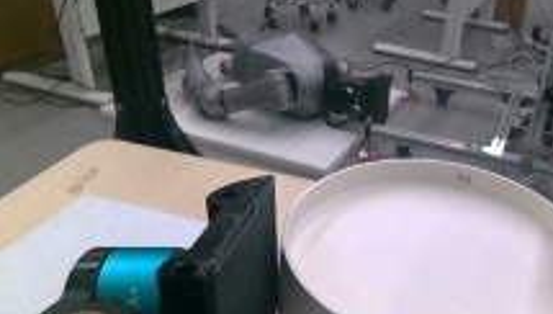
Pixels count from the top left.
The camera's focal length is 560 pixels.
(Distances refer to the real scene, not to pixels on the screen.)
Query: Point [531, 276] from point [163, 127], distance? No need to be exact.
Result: 1.3 metres
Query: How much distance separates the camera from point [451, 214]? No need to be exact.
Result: 0.1 metres
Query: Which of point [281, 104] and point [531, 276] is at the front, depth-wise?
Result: point [531, 276]
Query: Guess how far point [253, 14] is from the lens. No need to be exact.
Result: 3.1 metres
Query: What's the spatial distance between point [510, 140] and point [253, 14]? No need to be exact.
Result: 1.7 metres
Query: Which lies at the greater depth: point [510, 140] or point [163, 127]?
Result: point [510, 140]
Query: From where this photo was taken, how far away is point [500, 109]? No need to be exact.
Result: 2.1 metres
